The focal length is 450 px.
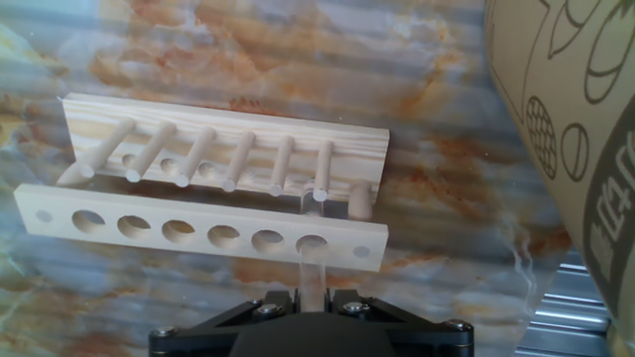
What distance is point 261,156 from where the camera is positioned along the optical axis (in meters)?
0.34

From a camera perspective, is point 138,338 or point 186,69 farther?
point 138,338

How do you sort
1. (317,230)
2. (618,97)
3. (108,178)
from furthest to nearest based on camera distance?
(108,178) > (317,230) > (618,97)

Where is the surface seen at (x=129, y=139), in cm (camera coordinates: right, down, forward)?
(-14.3, -2.6, 33.8)

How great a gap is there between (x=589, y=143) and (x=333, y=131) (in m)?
0.20

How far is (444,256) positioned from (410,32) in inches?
8.11

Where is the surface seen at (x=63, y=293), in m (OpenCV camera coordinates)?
(-0.263, 0.121, 0.461)

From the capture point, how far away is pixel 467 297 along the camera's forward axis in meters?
0.43

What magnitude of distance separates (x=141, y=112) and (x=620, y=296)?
0.992ft

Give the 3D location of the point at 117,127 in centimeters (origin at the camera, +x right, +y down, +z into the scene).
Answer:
(-14.4, -3.3, 31.9)

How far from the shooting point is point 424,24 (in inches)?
11.46

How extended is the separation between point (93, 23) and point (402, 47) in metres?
0.21

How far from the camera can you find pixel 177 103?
33.4 centimetres

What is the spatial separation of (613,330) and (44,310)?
0.58 m

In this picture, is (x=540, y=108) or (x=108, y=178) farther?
(x=108, y=178)

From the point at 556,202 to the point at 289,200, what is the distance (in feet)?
0.74

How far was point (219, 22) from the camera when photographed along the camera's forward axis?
298 millimetres

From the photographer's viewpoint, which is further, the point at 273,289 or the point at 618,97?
the point at 273,289

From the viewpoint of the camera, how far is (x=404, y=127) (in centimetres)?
33.3

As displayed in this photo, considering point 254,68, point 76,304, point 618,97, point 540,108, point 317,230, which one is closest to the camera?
point 618,97

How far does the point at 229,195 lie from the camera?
0.38m

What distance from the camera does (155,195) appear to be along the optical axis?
382mm

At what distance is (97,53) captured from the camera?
1.033ft
